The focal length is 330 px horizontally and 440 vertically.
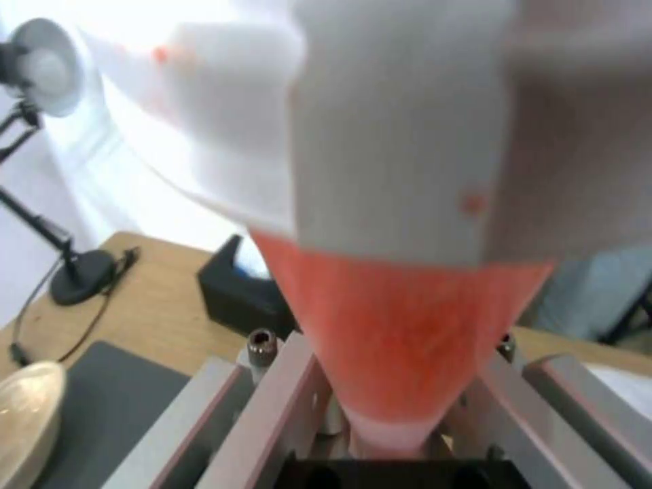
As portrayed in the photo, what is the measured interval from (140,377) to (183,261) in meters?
0.278

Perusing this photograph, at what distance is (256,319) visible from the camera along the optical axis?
62.9 centimetres

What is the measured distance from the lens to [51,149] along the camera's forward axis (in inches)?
38.97

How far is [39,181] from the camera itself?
100.4 centimetres

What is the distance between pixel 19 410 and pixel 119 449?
18.3 cm

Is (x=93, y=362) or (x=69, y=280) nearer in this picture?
(x=93, y=362)

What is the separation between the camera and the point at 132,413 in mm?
574

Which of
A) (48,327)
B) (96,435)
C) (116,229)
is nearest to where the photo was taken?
(96,435)

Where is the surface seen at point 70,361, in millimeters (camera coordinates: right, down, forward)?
(-521, 176, 663)

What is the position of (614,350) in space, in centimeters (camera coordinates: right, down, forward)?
(55.8, 15.2, 63.2)

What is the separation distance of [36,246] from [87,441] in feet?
2.522

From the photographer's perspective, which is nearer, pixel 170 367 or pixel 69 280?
pixel 170 367

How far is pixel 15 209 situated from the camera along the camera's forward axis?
2.409 feet

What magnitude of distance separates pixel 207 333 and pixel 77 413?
0.779ft

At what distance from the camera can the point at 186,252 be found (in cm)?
87.7

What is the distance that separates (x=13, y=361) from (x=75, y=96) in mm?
422

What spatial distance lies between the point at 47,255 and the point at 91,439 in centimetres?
77.5

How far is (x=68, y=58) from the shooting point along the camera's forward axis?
0.609 metres

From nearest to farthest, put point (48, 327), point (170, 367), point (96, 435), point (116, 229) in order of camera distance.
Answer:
point (96, 435)
point (170, 367)
point (48, 327)
point (116, 229)

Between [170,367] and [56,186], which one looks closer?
[170,367]

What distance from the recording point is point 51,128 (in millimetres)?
951

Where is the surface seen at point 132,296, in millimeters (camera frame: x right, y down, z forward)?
(-463, 90, 778)

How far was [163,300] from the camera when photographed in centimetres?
76.1
